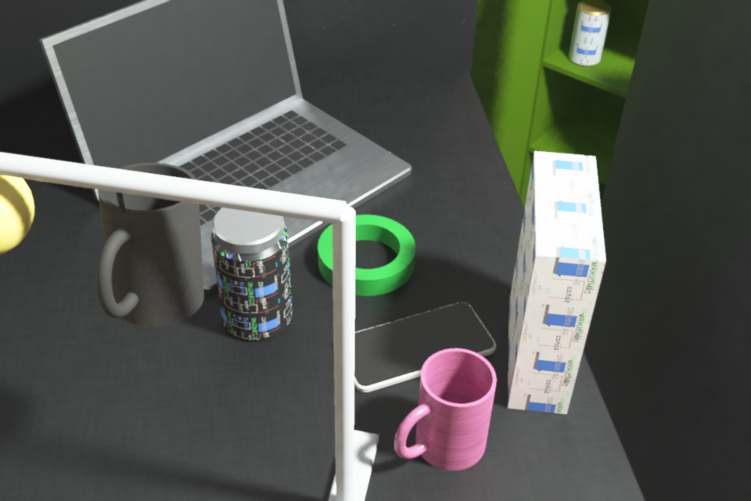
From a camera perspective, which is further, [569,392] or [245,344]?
[245,344]

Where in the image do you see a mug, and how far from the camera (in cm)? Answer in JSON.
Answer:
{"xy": [449, 423], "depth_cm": 80.9}

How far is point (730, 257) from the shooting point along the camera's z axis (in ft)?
3.968

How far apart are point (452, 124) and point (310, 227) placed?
29.7 cm

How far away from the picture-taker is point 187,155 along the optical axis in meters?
1.186

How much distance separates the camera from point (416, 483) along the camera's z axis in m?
0.844

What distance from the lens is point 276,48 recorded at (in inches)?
48.61

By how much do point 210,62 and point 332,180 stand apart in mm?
217

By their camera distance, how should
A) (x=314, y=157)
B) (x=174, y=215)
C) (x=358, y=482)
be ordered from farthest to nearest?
(x=314, y=157) > (x=358, y=482) > (x=174, y=215)

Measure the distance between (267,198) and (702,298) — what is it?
0.886m

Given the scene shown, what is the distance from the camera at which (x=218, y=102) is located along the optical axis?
119.7 centimetres

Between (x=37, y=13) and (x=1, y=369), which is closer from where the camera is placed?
(x=1, y=369)

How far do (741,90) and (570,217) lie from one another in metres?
0.473

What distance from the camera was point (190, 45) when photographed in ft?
3.748

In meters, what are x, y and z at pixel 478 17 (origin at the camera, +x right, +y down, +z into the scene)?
(0.197, -0.445, 1.774)

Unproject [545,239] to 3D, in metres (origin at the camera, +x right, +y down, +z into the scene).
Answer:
(0.144, -0.010, 0.787)

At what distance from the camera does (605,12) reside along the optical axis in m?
1.838

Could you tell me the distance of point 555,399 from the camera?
89.3cm

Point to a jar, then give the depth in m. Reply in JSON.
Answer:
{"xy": [252, 272], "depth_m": 0.899}
